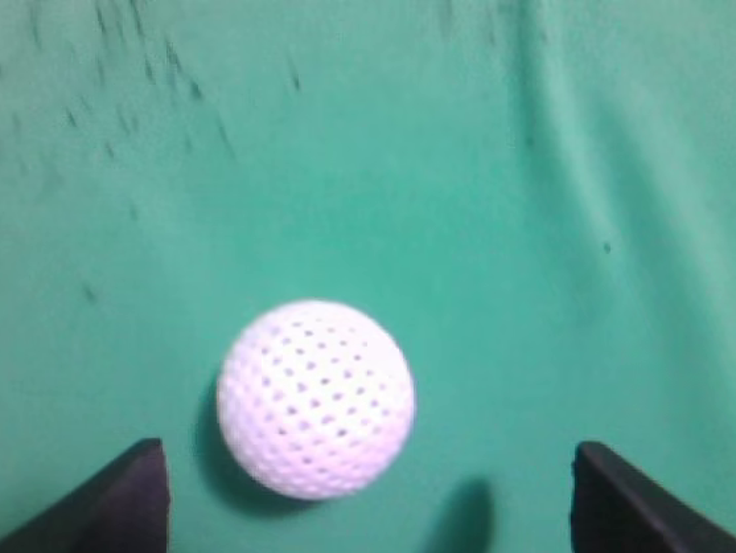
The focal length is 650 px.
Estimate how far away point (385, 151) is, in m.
0.146
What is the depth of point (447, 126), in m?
0.145
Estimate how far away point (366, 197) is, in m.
0.148
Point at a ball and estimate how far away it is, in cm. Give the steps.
Position in the image: (316, 384)
Edges: (245, 330), (384, 469)
Size in the image = sqrt((384 - 245)**2 + (469 - 330)**2) = 197 px
Real size ~ 4.2 cm
Distance from the camera = focal length * real size / size in the image = 650 * 4.2 / 197 = 13.9 cm
